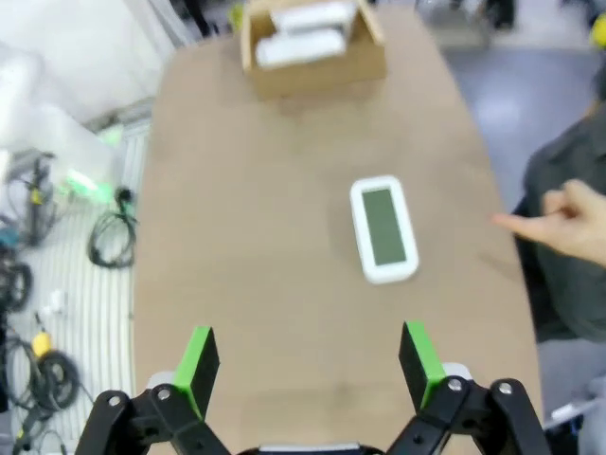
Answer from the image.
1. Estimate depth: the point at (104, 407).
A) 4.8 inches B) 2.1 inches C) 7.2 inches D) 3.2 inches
D) 3.2 inches
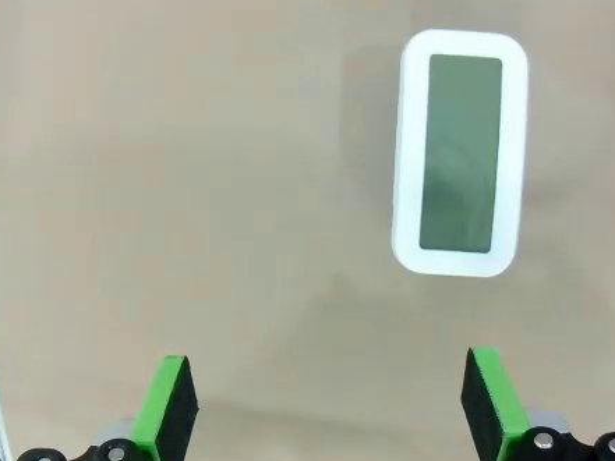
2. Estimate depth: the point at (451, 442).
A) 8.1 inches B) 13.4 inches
B) 13.4 inches
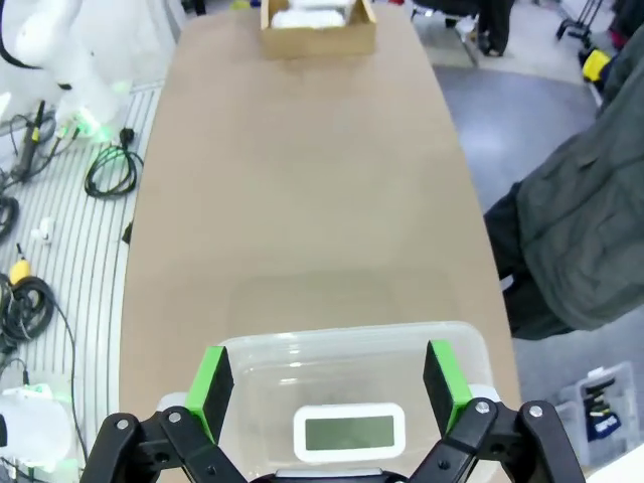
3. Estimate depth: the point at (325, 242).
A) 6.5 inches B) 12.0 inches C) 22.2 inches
C) 22.2 inches
